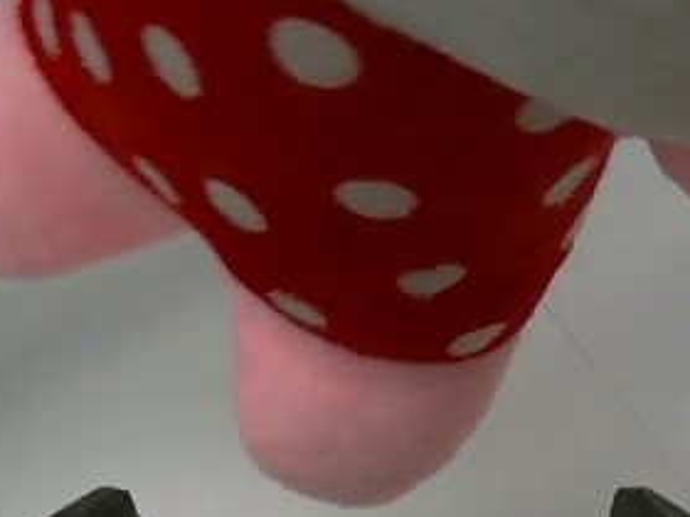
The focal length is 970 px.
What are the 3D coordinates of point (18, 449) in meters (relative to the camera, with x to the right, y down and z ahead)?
(-0.146, 0.086, 0.433)

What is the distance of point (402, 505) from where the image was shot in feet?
1.257

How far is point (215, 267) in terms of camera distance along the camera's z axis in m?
0.485

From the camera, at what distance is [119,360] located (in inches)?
17.95

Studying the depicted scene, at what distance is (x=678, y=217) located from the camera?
18.04 inches

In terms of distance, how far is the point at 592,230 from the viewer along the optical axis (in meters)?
0.461

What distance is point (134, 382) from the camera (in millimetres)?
447

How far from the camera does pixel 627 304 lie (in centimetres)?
43.0

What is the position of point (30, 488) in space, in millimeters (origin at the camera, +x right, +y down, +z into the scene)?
(-137, 100, 418)

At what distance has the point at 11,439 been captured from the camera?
437 millimetres

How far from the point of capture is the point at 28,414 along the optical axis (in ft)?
1.457
